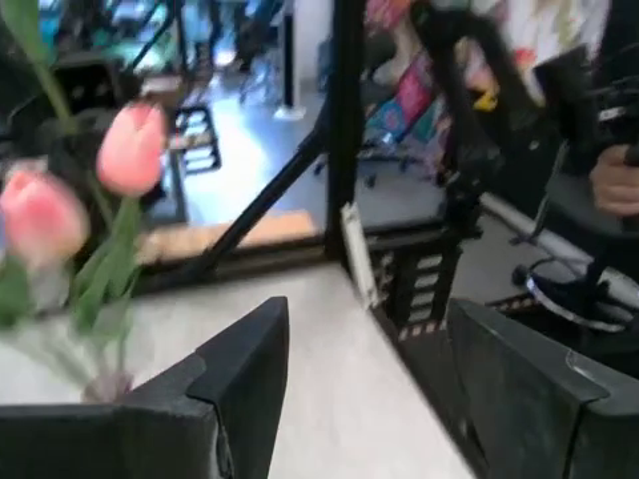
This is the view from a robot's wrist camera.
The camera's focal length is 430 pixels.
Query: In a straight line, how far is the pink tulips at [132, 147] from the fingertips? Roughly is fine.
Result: The gap from the gripper tips to the pink tulips at [132, 147] is around 19 centimetres.
